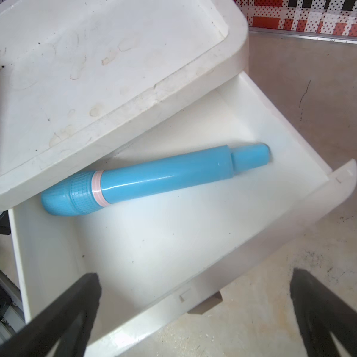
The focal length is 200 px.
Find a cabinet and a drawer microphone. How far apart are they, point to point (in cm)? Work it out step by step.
Cabinet: at (90, 62), depth ≈ 20.5 cm
Drawer microphone: at (161, 176), depth ≈ 19.6 cm
Gap across the image ≈ 13.2 cm
Depth gap = 20.5 - 19.6 = 0.9 cm
Distance = √(gap across the image² + depth gap²) = √(13.2² + 0.9²) = 13.2 cm
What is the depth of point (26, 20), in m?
0.223
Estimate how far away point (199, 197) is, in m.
0.207
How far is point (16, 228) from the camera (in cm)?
17.9
